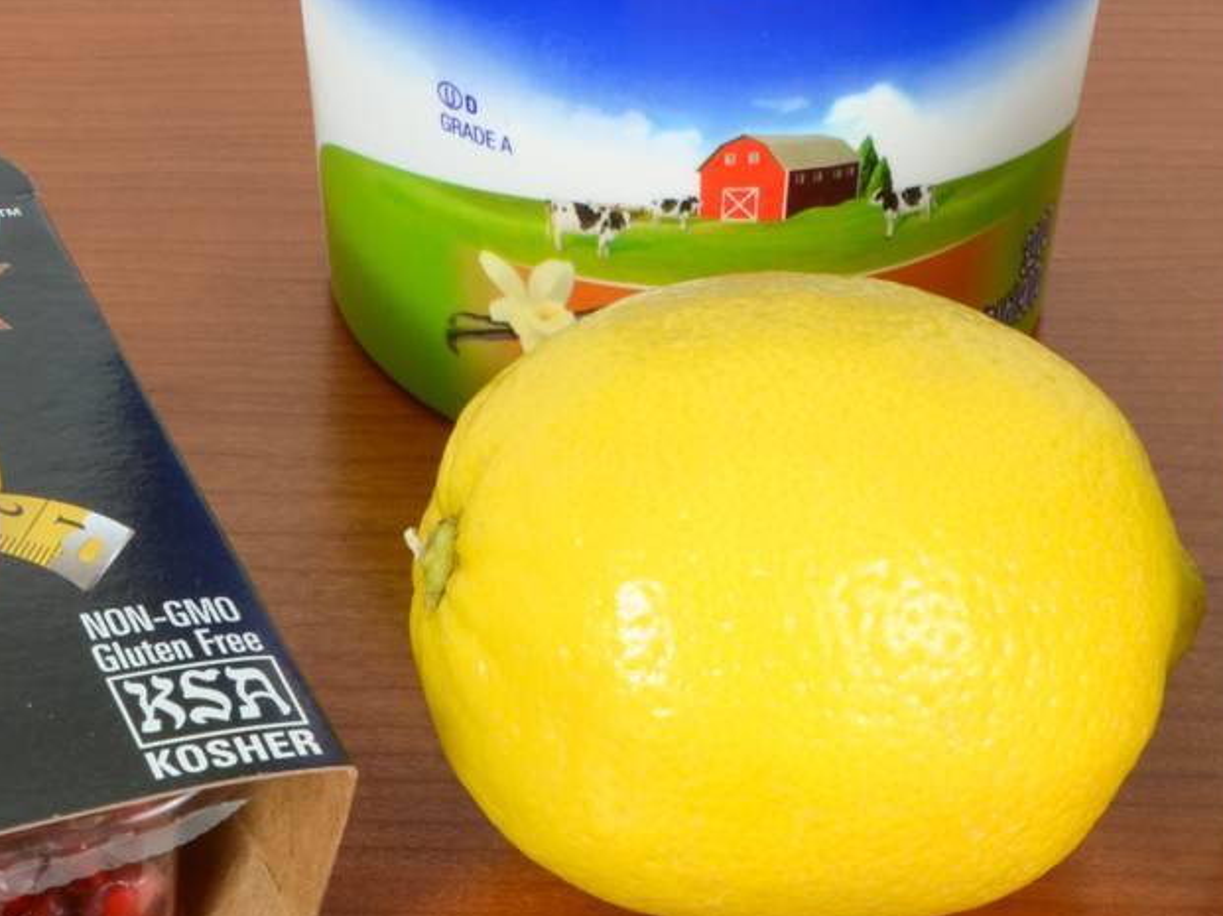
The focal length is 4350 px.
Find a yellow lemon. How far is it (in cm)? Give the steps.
Position in the image: (796, 605)
Endpoints: (418, 599), (1198, 611)
Size in the image = √((1198 − 418)² + (611 − 599)²) = 780 px
True size ≈ 8.5 cm
Depth = focal length × true size ÷ size in the image = 4350 × 8.5 ÷ 780 = 47.4 cm
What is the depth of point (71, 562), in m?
0.489
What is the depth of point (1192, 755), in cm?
53.5
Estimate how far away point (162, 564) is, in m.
0.491
